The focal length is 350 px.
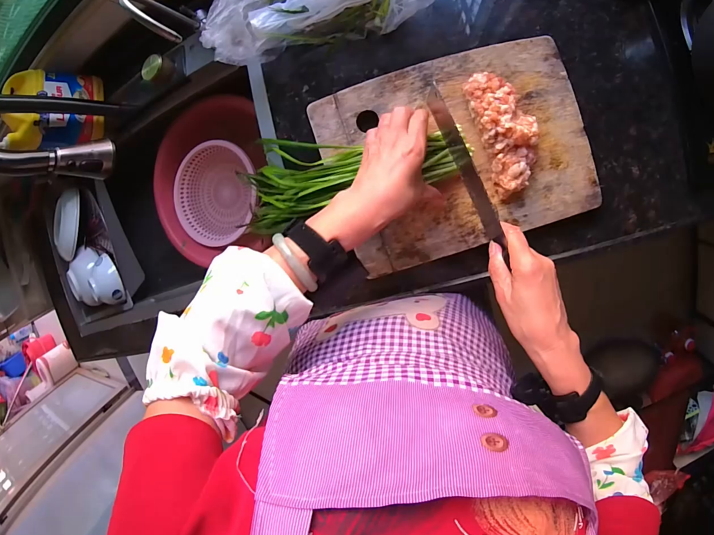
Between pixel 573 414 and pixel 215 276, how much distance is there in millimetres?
360

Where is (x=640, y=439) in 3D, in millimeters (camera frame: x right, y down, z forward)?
(287, 190, 237)

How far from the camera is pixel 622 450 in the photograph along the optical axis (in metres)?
0.23

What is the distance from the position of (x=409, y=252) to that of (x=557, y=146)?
0.24m

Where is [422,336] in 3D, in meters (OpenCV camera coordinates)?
(0.068, 0.074, 0.358)

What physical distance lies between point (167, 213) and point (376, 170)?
0.52m

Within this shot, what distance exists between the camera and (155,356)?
243 mm

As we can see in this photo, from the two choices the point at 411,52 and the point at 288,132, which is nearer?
the point at 411,52

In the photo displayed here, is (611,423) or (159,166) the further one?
(159,166)

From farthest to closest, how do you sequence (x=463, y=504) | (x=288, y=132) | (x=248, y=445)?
1. (x=288, y=132)
2. (x=248, y=445)
3. (x=463, y=504)

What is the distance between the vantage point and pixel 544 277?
0.28 meters

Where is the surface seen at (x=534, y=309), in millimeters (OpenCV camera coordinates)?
(159, 40, 281)

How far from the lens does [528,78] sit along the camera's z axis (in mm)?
352

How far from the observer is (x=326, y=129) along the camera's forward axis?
1.384 feet

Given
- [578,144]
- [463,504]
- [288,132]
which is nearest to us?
[463,504]

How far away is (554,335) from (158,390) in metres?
0.34

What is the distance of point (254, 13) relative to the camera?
34.5 cm

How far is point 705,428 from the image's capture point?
23.00 inches

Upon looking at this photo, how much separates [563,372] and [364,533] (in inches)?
9.30

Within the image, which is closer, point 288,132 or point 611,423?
point 611,423

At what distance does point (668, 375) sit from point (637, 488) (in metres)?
1.06

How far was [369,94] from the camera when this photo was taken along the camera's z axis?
40.0 centimetres

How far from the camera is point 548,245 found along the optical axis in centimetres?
42.2
